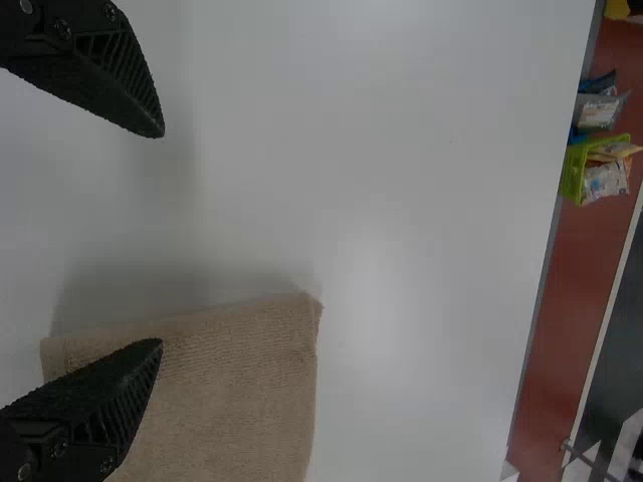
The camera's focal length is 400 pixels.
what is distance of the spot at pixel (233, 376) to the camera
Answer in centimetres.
26.3 centimetres
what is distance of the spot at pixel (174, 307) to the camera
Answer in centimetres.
25.5 centimetres
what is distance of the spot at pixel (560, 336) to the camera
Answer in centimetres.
246.1 centimetres
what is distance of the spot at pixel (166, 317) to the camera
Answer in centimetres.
25.3 centimetres
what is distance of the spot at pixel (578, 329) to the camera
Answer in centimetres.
256.2 centimetres
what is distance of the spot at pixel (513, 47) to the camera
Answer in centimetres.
33.5 centimetres
